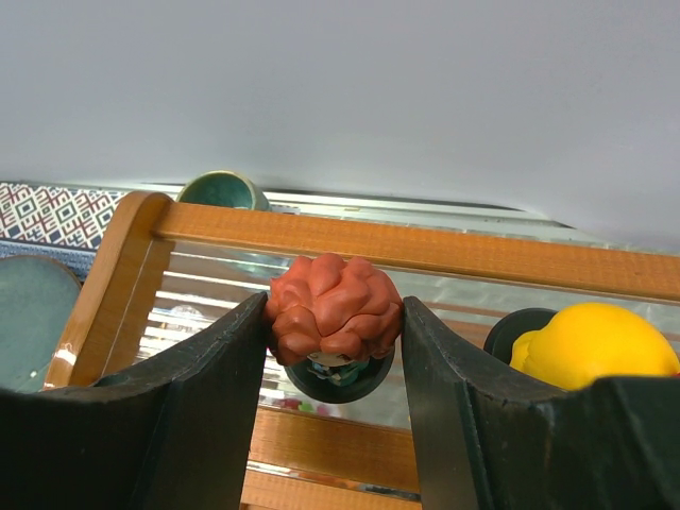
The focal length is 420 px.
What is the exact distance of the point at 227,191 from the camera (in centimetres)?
47.4

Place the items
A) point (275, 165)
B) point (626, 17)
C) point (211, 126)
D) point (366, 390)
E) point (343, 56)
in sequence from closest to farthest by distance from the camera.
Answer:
point (366, 390) → point (626, 17) → point (343, 56) → point (211, 126) → point (275, 165)

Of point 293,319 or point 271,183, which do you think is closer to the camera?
point 293,319

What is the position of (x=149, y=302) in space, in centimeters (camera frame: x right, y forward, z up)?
(-9.4, 19.6, -2.3)

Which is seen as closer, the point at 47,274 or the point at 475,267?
the point at 475,267

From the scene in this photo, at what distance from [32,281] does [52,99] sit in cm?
22.5

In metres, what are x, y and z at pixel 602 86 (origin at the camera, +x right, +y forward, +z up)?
(0.198, 0.321, 0.129)

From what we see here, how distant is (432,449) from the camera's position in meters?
0.089

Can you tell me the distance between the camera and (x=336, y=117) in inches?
15.78

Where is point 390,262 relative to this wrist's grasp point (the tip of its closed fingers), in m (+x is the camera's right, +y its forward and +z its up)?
(0.024, 0.034, 0.014)

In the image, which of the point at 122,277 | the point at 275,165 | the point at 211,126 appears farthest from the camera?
the point at 275,165

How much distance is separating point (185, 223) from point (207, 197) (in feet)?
0.958

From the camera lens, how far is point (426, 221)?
0.519 metres

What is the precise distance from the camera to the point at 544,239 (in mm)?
500

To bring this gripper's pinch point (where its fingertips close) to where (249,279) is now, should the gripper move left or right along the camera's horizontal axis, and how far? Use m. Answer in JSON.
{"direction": "left", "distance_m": 0.042}

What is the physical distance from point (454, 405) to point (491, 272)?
117 millimetres

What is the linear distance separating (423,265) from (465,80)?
221 mm

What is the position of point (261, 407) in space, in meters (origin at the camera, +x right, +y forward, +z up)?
(-0.034, 0.163, -0.060)

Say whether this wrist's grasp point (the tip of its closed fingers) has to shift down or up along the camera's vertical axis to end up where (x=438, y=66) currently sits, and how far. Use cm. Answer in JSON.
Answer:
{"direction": "up", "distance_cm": 16.5}

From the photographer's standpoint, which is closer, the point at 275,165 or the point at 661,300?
the point at 661,300

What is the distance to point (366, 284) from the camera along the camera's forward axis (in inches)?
4.91

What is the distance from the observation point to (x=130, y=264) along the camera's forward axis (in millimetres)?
187

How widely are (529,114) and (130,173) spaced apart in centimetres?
49.2

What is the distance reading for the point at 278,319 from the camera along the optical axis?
124 millimetres

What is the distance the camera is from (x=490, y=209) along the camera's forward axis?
0.520 metres

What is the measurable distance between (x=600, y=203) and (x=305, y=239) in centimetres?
40.4

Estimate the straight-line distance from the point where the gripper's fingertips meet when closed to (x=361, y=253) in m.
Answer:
0.041
